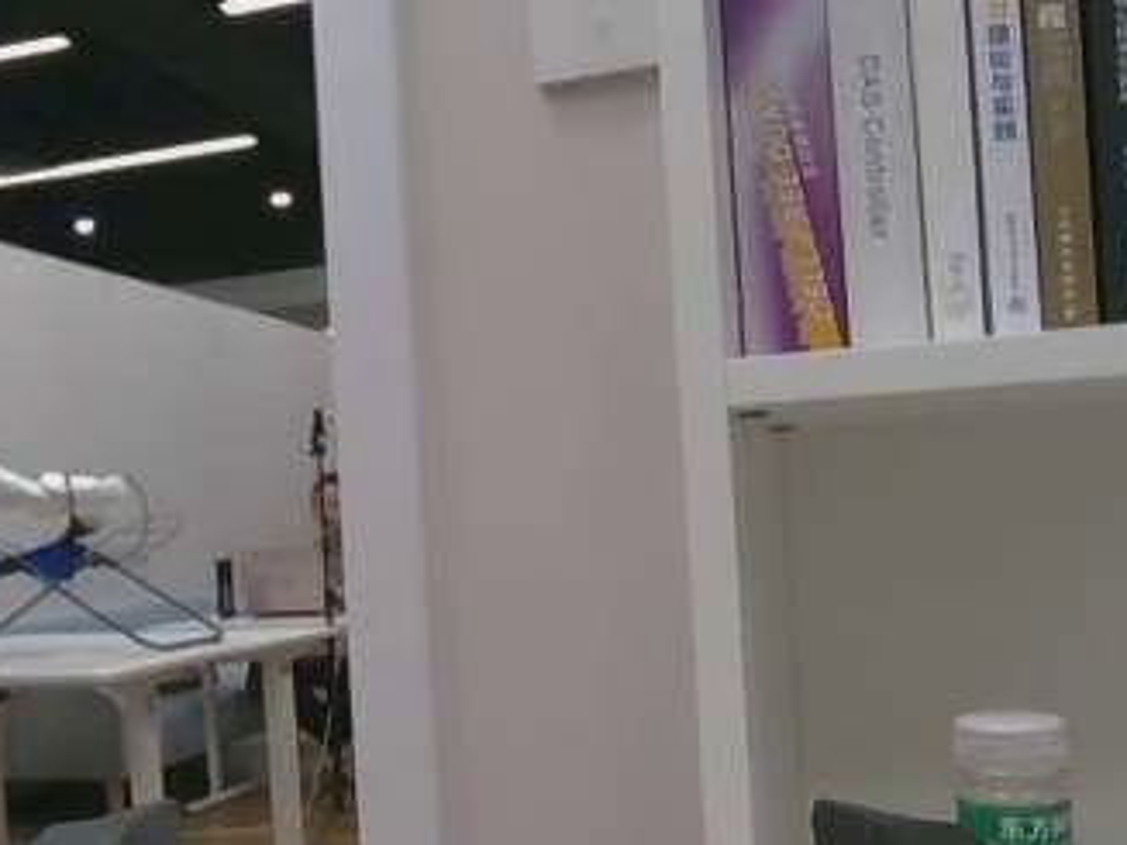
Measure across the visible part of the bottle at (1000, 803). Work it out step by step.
Actual size ≈ 3.9 cm
Edge pixels: (961, 805), (1071, 801)
Apparent size = sqrt((1071 - 961)^2 + (805 - 801)^2) = 110 px
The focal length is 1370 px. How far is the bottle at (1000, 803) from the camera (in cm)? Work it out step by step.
Distance = focal length * actual size / apparent size = 1370 * 3.9 / 110 = 48.6 cm
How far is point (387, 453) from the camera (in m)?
0.803
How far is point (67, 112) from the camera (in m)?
7.109
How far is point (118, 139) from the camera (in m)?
7.081
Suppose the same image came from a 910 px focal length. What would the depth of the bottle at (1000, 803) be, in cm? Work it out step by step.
Distance = focal length * actual size / apparent size = 910 * 3.9 / 110 = 32.3 cm
